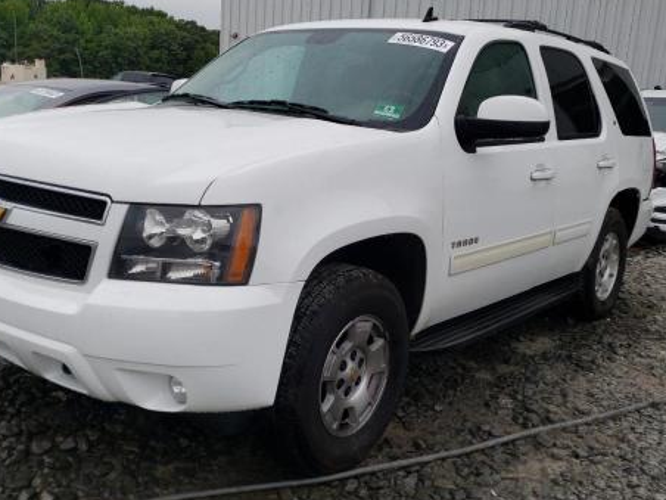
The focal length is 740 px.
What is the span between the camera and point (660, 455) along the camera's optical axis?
334cm

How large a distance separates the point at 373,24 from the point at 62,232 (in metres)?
2.05

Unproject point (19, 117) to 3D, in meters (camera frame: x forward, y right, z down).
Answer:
(3.14, -1.33, -0.56)

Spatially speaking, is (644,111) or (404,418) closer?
(404,418)

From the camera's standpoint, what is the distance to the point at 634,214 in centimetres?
529

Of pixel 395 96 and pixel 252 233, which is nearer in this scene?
pixel 252 233

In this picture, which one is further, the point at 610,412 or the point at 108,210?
the point at 610,412

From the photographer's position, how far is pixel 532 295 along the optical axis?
13.9 feet

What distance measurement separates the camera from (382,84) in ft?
11.0

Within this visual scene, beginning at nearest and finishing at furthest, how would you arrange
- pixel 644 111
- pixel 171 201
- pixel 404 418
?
1. pixel 171 201
2. pixel 404 418
3. pixel 644 111

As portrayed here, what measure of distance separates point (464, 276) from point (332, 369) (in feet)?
3.08

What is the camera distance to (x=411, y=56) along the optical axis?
346cm

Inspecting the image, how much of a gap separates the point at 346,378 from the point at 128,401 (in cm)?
85

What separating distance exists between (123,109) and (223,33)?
16065 mm

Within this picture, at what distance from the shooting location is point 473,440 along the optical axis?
3370mm

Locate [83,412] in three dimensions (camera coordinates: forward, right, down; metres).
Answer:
(3.28, -1.12, 0.72)

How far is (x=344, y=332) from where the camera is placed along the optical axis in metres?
2.75

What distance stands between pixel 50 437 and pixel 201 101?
1.76m

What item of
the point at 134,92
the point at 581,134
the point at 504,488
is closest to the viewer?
the point at 504,488

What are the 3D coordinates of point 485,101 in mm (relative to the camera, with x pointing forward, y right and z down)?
(3231, 654, -638)

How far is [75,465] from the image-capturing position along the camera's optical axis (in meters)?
2.87

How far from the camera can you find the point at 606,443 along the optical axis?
3.43 metres

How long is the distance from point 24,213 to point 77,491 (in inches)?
41.0
